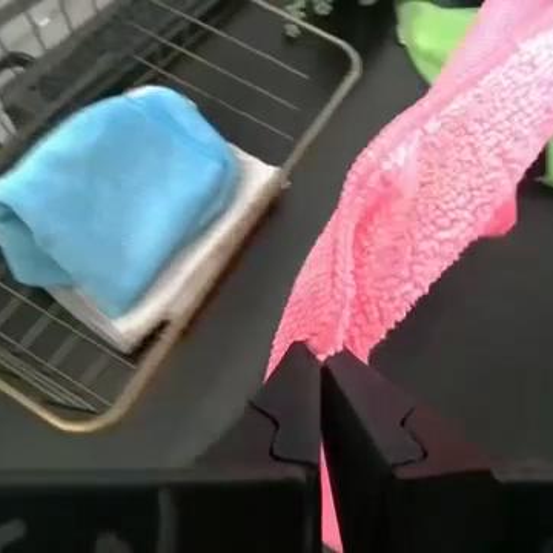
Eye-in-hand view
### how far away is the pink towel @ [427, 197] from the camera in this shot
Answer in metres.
About 0.132 metres

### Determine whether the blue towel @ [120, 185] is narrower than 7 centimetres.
Nope

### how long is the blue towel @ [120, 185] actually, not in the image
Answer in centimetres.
About 17.1 centimetres

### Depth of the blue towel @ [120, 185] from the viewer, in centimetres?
About 32.7 centimetres

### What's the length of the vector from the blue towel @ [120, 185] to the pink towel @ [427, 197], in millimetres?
About 244 millimetres

